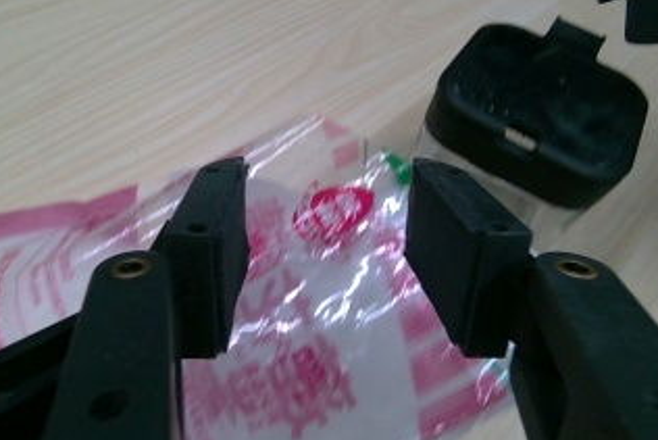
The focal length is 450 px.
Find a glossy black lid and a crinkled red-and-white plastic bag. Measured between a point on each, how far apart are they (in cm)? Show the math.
Glossy black lid: pixel (534, 119), depth ≈ 16.6 cm
Crinkled red-and-white plastic bag: pixel (15, 267), depth ≈ 19.9 cm
Offset across the image ≈ 22.0 cm
Depth offset = 19.9 − 16.6 = 3.3 cm
Distance = √(offset across the image² + depth offset²) = √(22.0² + 3.3²) = 22.2 cm
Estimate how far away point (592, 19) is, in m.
0.393
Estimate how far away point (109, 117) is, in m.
0.259
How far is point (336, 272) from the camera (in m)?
0.148
